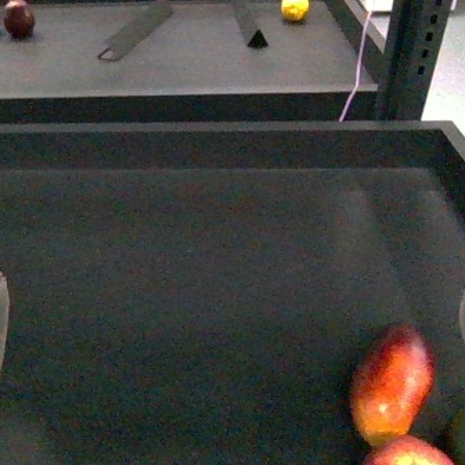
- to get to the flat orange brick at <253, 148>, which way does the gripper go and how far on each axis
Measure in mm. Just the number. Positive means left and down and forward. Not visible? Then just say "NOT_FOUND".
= NOT_FOUND
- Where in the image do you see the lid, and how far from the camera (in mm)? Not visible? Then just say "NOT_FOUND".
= NOT_FOUND
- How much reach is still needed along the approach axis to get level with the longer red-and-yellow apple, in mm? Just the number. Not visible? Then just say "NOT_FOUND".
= 243
